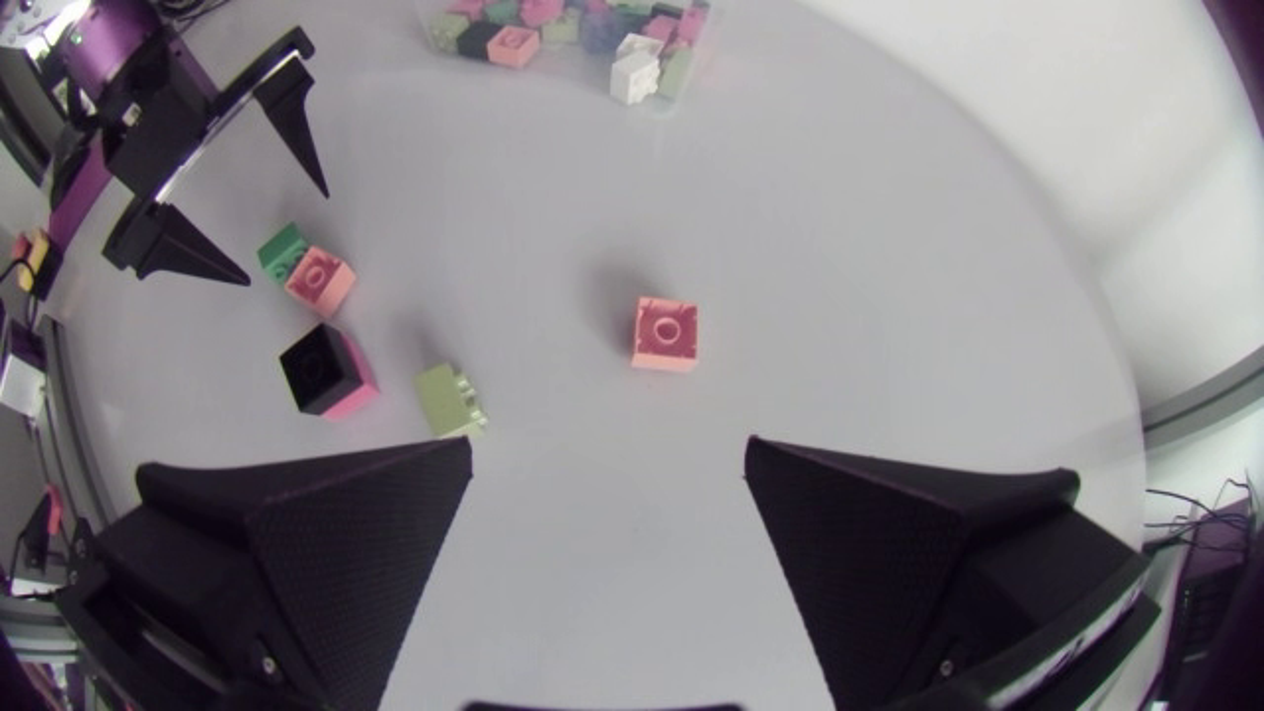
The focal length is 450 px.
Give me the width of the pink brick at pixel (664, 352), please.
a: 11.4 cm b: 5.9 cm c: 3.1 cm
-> c
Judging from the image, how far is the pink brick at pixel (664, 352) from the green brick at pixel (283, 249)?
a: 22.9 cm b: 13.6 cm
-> a
